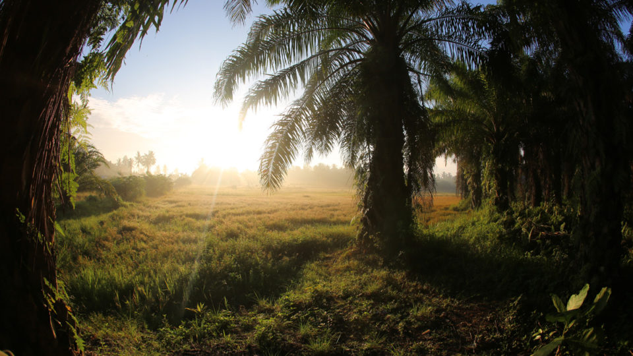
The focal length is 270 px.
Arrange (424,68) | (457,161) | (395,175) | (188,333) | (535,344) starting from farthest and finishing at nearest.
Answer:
(457,161) → (424,68) → (395,175) → (188,333) → (535,344)

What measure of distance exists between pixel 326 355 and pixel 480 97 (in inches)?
362

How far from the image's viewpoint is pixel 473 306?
3.93 meters

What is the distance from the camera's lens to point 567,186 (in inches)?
363

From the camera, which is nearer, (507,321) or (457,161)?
(507,321)

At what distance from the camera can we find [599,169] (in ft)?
10.4

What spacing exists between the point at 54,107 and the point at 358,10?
18.7ft

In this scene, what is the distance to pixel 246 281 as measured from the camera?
5.45 metres

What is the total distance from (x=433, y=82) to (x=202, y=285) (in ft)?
27.8

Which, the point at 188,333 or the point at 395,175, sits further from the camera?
the point at 395,175

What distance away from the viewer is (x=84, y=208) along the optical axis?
12.9 m

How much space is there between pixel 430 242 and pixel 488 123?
6.62 metres

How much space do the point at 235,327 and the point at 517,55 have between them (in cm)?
810

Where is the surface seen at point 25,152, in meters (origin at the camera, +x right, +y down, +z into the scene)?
(-1.51, -0.13, 1.39)

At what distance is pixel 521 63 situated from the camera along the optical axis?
8.59 m

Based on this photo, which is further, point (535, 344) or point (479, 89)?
point (479, 89)

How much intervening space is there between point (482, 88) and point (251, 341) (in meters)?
8.98

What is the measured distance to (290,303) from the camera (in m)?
4.34

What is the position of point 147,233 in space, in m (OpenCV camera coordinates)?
(-5.56, 1.81, 8.80)

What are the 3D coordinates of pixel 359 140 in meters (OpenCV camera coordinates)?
(1.09, -0.97, 6.87)

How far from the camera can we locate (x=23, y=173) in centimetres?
139

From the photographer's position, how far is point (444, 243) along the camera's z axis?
6434 millimetres

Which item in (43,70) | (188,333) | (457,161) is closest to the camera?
(43,70)
